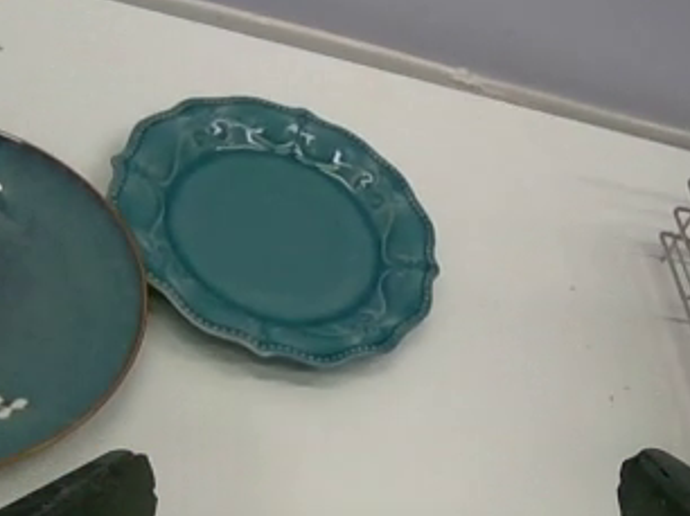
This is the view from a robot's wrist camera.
would the scalloped plate at (282,235) be more than 8.1 centimeters across
Answer:
yes
